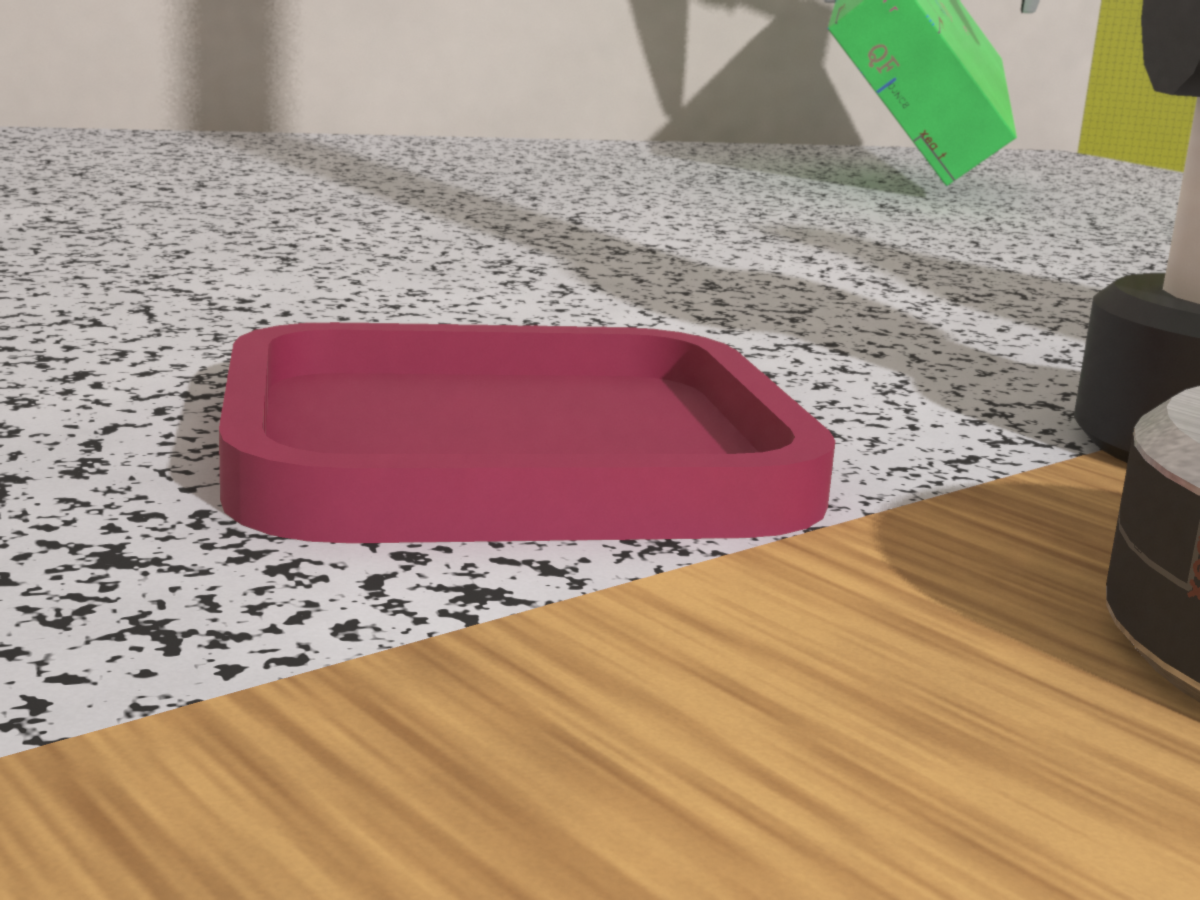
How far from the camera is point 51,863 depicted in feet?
0.502

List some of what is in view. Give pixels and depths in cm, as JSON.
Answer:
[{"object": "tray", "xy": [511, 413], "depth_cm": 31.4}]

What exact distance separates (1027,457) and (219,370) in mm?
184

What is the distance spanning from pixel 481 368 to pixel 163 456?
0.279ft

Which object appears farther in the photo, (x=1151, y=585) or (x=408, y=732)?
(x=1151, y=585)

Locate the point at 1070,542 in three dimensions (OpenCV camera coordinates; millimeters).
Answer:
(85, 17, 266)

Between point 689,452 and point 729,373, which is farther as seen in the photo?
point 729,373

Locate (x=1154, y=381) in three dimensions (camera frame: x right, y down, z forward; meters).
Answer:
(0.114, -0.014, 0.303)

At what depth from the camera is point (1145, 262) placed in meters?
0.584

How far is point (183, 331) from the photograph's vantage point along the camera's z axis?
378mm

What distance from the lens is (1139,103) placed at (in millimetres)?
3255

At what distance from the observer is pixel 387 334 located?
0.336 meters

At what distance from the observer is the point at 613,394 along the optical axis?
1.094 feet

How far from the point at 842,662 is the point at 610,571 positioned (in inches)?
1.77

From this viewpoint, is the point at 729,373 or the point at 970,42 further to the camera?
the point at 970,42

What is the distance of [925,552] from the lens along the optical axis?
257mm

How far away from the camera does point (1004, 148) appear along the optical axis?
40.75 inches

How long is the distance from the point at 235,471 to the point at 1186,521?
0.150 metres
